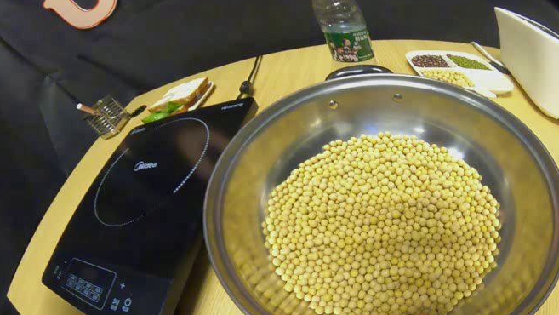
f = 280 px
Q: quick check: the spot at column 210, row 283 or the spot at column 339, row 82 closer to cam?
(A) the spot at column 210, row 283
(B) the spot at column 339, row 82
A: (A)
Q: Tell me the distance from the camera to the spot at column 19, row 175.
(A) 0.75 meters
(B) 0.19 meters
(C) 1.50 meters
(D) 0.37 meters
A: (A)
Q: I'm trying to figure out if the spot at column 294, row 87 or the spot at column 196, row 50 is closer to the camera. Which?
(A) the spot at column 294, row 87
(B) the spot at column 196, row 50
A: (A)
Q: Find the distance between the spot at column 108, row 54 and the spot at column 196, row 50.
(A) 0.95 meters
(B) 0.29 meters
(C) 0.16 meters
(D) 0.53 meters
A: (B)
